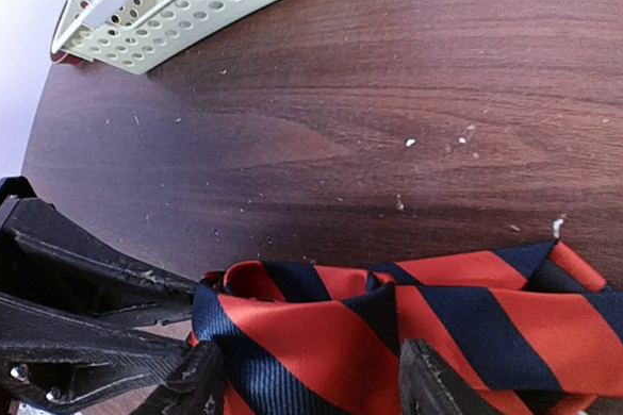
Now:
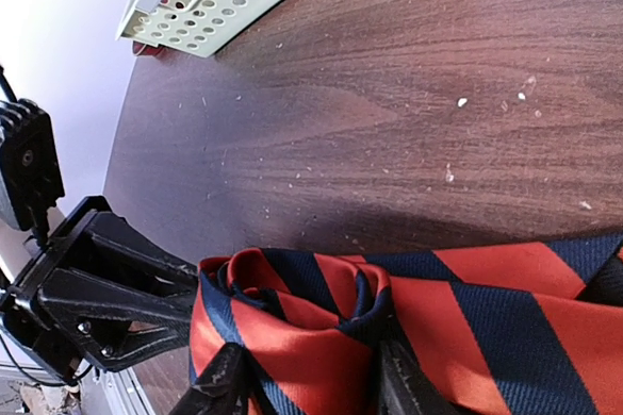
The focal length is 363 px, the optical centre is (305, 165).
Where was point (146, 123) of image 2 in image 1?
[66, 137]
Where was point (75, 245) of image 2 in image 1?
moved
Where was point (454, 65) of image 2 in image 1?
[403, 109]
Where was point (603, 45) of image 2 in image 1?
[531, 102]
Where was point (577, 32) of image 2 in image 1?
[511, 90]
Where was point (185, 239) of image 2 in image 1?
hidden
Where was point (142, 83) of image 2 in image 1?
[59, 93]
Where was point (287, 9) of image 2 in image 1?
[231, 35]
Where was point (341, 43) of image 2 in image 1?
[291, 77]
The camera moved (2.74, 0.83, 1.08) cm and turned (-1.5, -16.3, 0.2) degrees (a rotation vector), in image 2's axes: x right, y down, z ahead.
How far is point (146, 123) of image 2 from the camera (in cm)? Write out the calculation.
In image 1: (66, 137)
Lens distortion: too large to triangulate
Estimated depth: about 42.8 cm
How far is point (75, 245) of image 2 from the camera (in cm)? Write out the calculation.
In image 1: it moved, so can't triangulate
Estimated depth: about 15.5 cm
